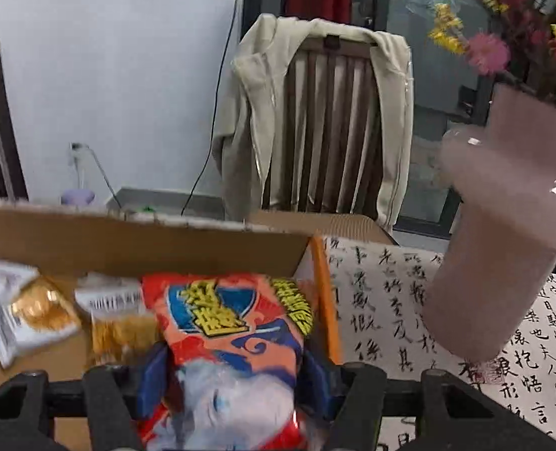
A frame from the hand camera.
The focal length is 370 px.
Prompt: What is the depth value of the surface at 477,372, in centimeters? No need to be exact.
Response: Approximately 25 centimeters.

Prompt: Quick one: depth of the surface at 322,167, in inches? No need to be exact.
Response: The surface at 322,167 sits about 42 inches away.

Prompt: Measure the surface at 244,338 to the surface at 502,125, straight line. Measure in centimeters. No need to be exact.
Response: roughly 21 centimeters

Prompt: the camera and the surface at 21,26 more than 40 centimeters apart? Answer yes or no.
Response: Yes.

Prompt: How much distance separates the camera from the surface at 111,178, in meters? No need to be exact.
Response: 1.59 meters from the camera.

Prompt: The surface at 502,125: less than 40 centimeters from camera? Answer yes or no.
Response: Yes.

